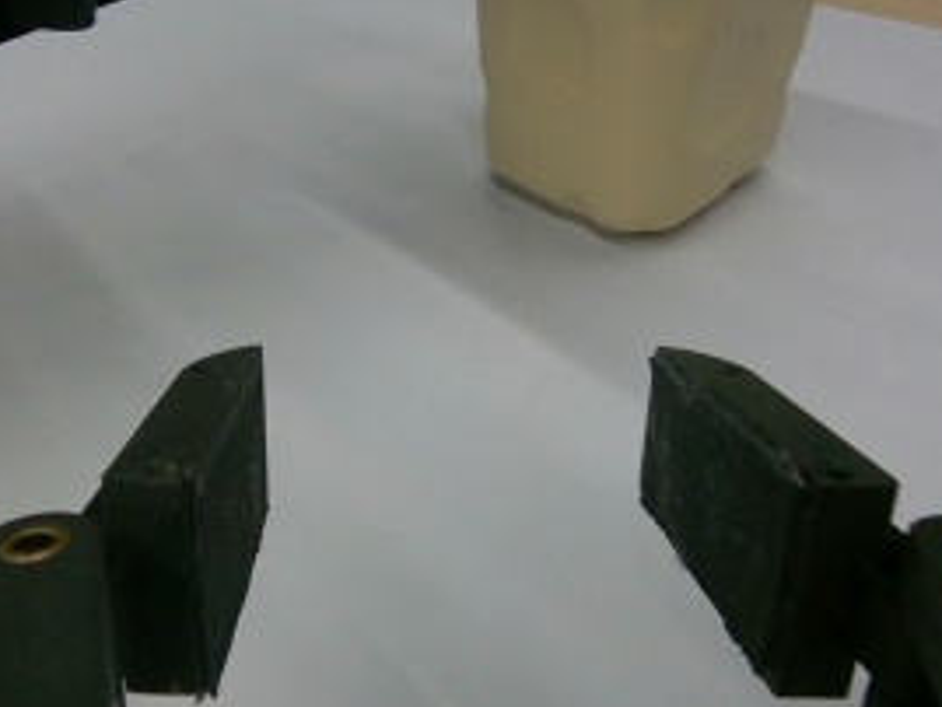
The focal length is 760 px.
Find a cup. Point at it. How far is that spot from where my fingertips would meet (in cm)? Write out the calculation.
Where the fingertips would meet: pixel (451, 400), depth: about 11.2 cm
Cup: pixel (639, 68), depth: about 20.1 cm
Forward = object depth - fingertip depth = 20.1 - 11.2 = 8.9 cm
Right of the fingertips: about 5.7 cm
Down from the fingertips: about -8.3 cm
Straight-line distance = sqrt(forward^2 + right^2 + down^2) = sqrt(8.9^2 + 5.7^2 + (-8.3)^2) = 13.4 cm
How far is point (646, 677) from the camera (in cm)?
14.9
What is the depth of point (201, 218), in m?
0.29
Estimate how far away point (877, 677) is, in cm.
6.8
